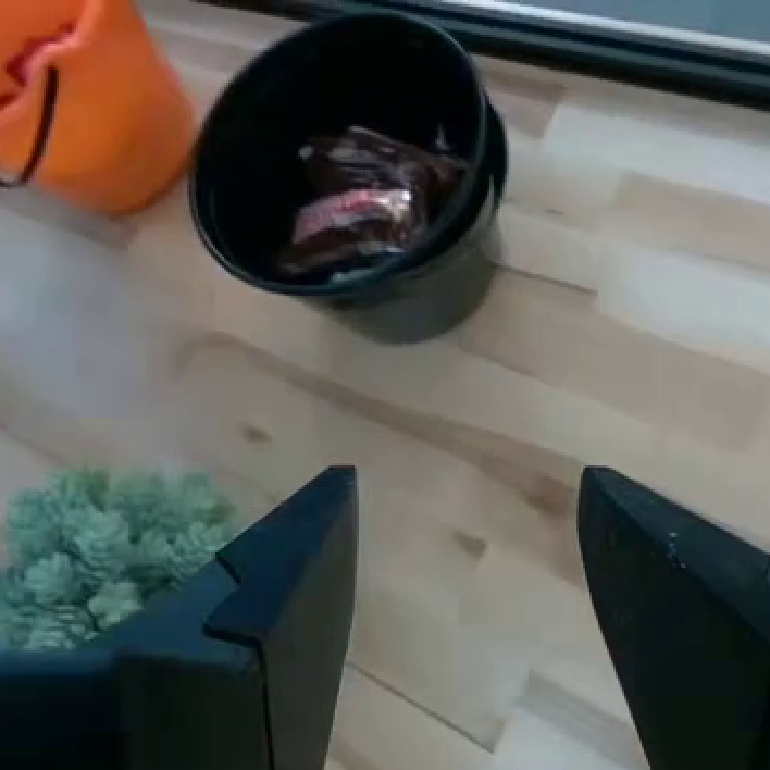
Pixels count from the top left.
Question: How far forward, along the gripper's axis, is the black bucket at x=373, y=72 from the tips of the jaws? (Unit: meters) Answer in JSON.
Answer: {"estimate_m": 0.300}

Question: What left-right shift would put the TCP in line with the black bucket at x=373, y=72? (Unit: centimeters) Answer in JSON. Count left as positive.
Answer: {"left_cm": 3.5}

